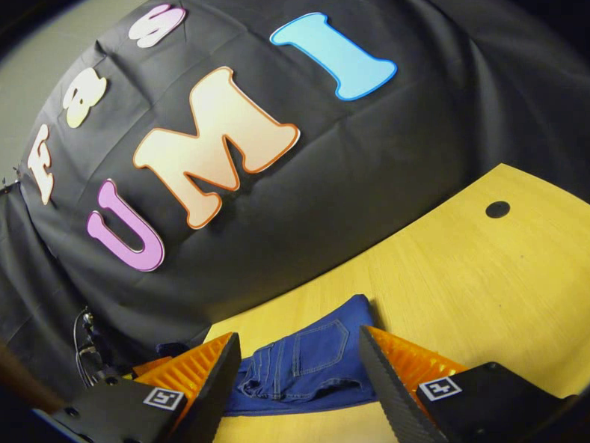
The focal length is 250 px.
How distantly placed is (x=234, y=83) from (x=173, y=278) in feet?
2.275

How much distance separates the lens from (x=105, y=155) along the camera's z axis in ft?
1.913

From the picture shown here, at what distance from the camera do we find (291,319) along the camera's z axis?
0.603m

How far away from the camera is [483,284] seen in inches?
11.71

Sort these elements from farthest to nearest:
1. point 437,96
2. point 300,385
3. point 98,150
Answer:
point 98,150 > point 437,96 > point 300,385

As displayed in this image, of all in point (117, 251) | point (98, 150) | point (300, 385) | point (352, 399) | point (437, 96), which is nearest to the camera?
point (352, 399)

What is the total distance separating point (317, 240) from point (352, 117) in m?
0.362

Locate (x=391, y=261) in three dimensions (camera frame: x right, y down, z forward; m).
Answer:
(0.229, 0.106, 0.535)

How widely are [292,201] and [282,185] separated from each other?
0.171 ft

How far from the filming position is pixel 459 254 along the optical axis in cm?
39.5

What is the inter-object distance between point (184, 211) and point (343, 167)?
1.451 feet

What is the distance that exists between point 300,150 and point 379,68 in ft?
1.010

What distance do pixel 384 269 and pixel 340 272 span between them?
0.475 ft

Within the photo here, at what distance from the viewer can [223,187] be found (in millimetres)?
593

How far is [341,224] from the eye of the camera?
607mm

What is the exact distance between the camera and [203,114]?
1.743 feet

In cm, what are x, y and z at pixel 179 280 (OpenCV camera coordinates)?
(-38.4, 22.1, 72.1)

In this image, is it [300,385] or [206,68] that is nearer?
[300,385]

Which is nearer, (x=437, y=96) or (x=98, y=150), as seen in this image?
(x=437, y=96)

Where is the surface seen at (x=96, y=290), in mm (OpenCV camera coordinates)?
(-912, 346, 786)

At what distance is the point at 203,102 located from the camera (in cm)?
52.2

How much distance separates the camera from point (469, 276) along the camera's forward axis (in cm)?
33.5

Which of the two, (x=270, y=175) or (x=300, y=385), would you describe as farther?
(x=270, y=175)
